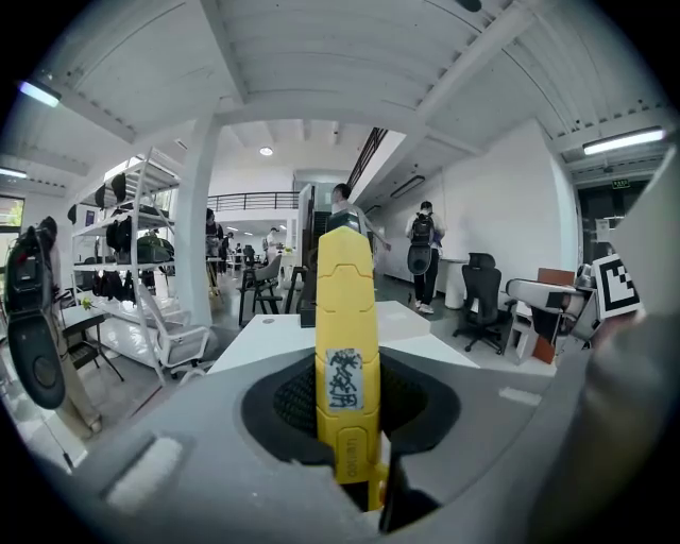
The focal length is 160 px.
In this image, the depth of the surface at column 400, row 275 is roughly 4.42 m.
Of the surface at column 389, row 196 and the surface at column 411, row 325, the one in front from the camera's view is the surface at column 411, row 325.
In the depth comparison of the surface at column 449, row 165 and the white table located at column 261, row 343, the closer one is the white table located at column 261, row 343.
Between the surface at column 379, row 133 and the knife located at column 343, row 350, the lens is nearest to the knife located at column 343, row 350.
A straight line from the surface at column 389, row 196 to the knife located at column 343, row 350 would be 4.85 m long.
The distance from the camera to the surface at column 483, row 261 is 1.36 m.
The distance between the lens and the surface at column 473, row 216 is 2.04 m.
